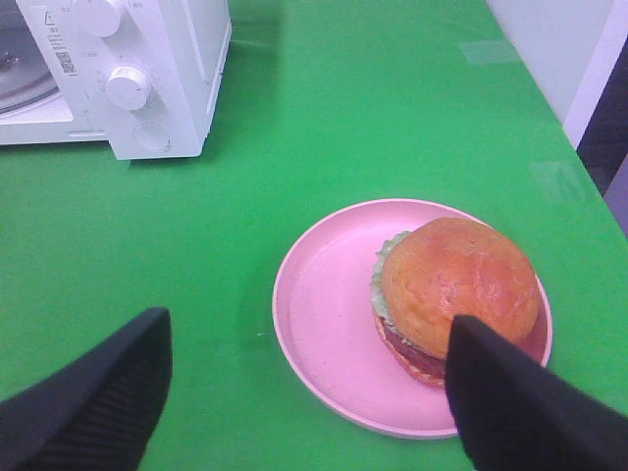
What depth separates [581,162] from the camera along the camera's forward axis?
51.0 cm

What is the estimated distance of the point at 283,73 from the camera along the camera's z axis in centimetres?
64.3

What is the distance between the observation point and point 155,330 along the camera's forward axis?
104 millimetres

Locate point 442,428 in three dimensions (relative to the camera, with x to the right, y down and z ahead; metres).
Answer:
(0.086, 0.142, 0.334)

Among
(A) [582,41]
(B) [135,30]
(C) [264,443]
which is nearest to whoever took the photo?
(C) [264,443]

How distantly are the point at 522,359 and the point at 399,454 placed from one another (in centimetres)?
27.2

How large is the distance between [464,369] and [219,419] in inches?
11.35

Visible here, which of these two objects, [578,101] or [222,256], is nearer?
[222,256]

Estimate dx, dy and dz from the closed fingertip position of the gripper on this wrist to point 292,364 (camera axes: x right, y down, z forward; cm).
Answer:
(-1.6, 7.4, 23.4)

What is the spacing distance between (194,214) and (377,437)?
268 millimetres

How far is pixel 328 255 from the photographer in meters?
0.435

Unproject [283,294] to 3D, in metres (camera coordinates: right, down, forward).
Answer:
(-0.026, 0.063, 0.401)

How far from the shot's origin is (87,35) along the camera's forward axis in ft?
1.383

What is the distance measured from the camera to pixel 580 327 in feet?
1.274

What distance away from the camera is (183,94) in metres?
0.465

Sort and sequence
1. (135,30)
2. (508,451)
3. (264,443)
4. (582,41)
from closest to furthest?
(508,451) → (264,443) → (135,30) → (582,41)

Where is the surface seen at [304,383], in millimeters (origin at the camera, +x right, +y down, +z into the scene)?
(-7, 117, 348)

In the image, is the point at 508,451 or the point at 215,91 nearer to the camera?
the point at 508,451

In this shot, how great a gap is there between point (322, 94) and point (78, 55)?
277mm

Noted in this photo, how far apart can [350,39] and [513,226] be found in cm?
36.9

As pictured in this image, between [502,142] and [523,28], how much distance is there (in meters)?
0.206

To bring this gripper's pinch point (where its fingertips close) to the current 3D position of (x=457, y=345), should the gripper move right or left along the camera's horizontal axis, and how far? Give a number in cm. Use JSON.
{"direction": "right", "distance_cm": 3.3}

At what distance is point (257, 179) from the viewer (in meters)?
0.516

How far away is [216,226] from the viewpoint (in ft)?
1.561

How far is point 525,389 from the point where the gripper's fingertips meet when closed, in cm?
5.0

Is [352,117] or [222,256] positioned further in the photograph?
[352,117]

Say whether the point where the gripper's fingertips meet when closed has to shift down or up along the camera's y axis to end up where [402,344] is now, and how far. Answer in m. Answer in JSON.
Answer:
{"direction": "down", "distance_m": 0.057}
